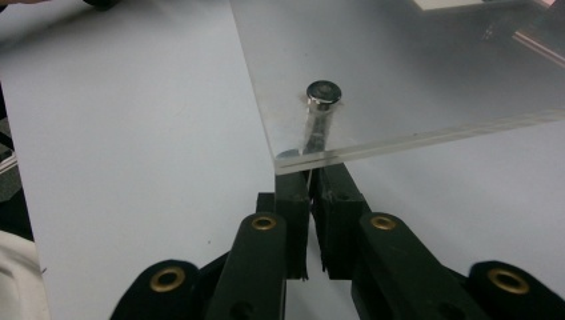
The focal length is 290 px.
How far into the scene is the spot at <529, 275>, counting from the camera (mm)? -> about 54 millimetres
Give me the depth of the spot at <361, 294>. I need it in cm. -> about 6.7 centimetres
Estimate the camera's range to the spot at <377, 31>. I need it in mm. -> about 183 millimetres
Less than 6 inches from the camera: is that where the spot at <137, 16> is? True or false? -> false
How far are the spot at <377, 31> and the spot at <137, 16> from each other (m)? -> about 0.199 metres
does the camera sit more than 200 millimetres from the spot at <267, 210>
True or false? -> false
